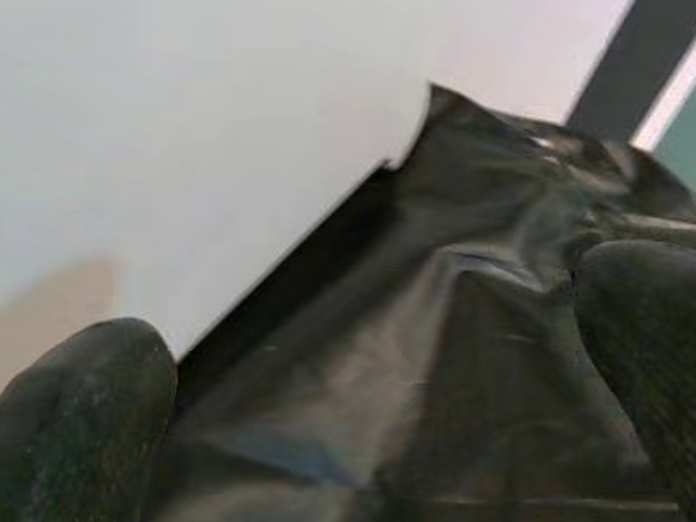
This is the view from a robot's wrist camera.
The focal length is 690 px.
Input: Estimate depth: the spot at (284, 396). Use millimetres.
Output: About 258 millimetres from the camera.
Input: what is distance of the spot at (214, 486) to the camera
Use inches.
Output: I'd say 8.6 inches.
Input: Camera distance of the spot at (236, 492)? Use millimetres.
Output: 218 millimetres or so.
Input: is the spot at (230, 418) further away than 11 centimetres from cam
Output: yes
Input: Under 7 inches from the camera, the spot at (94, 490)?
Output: yes
